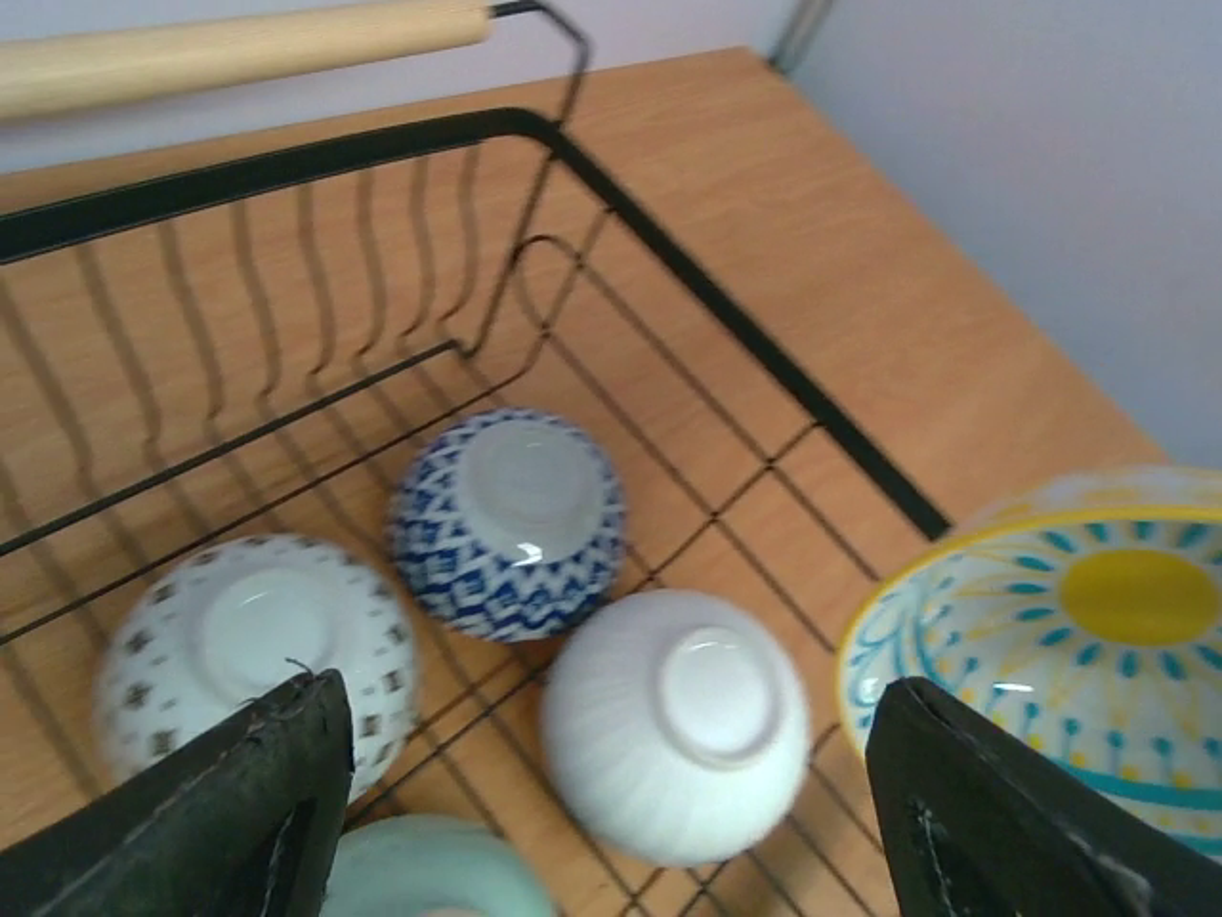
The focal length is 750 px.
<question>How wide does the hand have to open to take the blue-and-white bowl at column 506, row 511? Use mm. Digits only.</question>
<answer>106</answer>
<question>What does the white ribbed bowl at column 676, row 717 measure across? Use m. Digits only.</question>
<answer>0.110</answer>
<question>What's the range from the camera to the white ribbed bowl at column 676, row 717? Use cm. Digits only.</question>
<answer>28.2</answer>
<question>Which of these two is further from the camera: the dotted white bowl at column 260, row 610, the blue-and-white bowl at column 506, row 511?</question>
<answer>blue-and-white bowl</answer>
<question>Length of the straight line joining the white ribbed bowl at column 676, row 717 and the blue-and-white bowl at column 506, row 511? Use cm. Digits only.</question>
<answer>10.7</answer>
